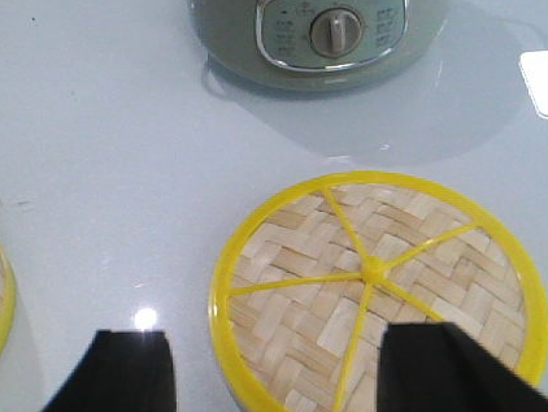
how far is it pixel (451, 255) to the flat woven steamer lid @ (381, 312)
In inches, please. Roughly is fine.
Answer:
3
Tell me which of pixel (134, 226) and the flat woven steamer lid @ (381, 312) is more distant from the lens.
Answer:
pixel (134, 226)
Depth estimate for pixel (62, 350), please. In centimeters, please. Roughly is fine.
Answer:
44
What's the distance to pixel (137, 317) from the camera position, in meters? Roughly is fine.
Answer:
0.45
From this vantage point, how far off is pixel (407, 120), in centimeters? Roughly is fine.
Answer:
56
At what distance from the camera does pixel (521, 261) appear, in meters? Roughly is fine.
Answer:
0.44
